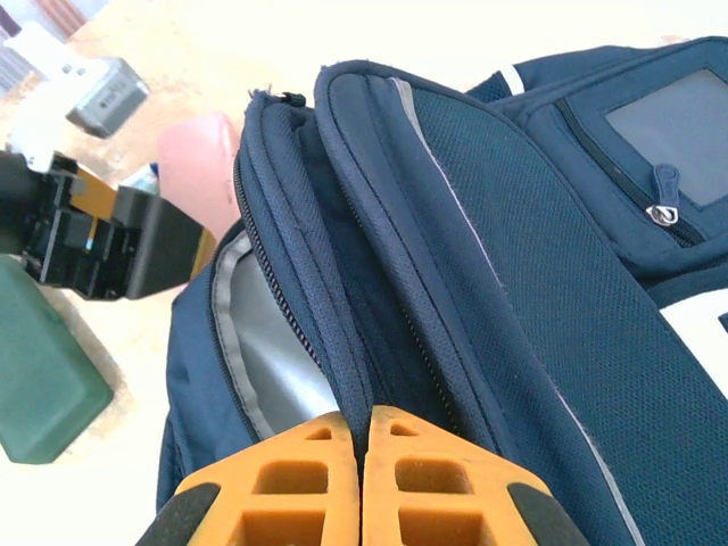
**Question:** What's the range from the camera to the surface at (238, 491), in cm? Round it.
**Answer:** It's about 6 cm away.

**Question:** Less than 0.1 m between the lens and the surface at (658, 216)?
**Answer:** No

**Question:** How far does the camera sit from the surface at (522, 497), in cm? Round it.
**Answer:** The depth is 6 cm.

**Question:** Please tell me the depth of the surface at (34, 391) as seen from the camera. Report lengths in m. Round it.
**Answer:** Looks like 0.32 m.

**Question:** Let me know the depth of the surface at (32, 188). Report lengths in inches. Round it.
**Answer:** About 9 in from the camera.

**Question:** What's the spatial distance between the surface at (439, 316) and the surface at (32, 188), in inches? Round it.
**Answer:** Around 9 in, point to point.

